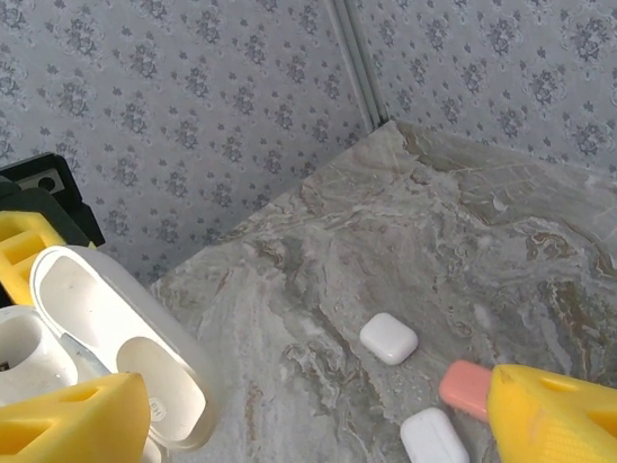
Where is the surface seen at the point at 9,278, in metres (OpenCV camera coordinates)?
(-0.085, 0.013, 0.125)

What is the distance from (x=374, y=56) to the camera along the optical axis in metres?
0.818

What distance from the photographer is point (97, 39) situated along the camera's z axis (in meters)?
0.620

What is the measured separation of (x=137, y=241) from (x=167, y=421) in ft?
2.330

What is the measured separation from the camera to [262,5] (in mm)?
721

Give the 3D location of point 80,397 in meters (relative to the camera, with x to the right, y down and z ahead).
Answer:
(-0.042, 0.030, 0.081)

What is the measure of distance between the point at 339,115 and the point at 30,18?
53.0 cm

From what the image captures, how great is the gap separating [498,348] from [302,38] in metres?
0.612

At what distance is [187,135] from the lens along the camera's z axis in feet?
2.422

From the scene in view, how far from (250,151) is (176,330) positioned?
0.731 meters

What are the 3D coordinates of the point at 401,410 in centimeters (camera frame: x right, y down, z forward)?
(8.7, 16.8, 41.4)

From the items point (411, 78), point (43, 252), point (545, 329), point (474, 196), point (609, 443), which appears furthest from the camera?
point (411, 78)

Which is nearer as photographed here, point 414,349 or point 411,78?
point 414,349

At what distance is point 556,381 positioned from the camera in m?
0.081

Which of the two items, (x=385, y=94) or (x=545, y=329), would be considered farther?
(x=385, y=94)

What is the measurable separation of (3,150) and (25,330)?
0.630 metres

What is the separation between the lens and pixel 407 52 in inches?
29.06

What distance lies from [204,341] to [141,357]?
0.502 metres

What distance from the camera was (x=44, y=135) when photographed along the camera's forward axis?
63.0cm

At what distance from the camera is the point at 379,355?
45.5 cm

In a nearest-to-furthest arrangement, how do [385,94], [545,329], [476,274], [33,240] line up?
[33,240] → [545,329] → [476,274] → [385,94]

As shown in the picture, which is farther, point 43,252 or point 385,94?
point 385,94

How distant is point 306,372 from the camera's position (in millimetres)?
486
